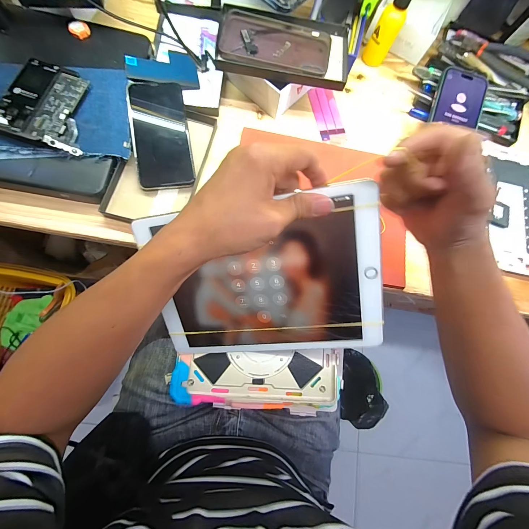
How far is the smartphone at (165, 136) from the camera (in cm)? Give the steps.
Edges: (151, 82), (168, 188)
Actual size across the line of sight ≈ 13.8 cm
Size in the image = √((168 - 151)² + (188 - 82)²) = 107 px
Focal length ≈ 260 px
Depth = focal length × actual size / size in the image = 260 × 13.8 / 107 = 33.5 cm
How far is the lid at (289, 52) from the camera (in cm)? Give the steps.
Edges: (216, 37), (347, 61)
Actual size across the line of sight ≈ 18.2 cm
Size in the image = √((347 - 216)² + (61 - 37)²) = 133 px
Depth = focal length × actual size / size in the image = 260 × 18.2 / 133 = 35.6 cm
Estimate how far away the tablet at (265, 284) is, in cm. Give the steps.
Edges: (162, 311), (382, 310)
Actual size across the line of sight ≈ 22.7 cm
Size in the image = √((382 - 162)² + (311 - 310)²) = 220 px
Depth = focal length × actual size / size in the image = 260 × 22.7 / 220 = 26.8 cm
